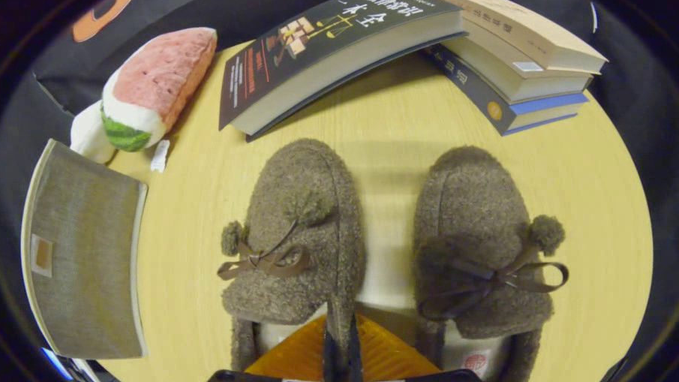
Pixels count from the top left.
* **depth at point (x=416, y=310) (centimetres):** 14.6
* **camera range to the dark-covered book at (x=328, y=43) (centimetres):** 17.6
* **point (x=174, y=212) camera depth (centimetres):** 22.4
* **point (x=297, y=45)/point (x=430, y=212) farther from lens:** point (x=297, y=45)
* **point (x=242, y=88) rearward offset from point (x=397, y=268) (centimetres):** 5.4
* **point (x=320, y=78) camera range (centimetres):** 19.6
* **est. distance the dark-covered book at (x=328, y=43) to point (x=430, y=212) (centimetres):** 18.3
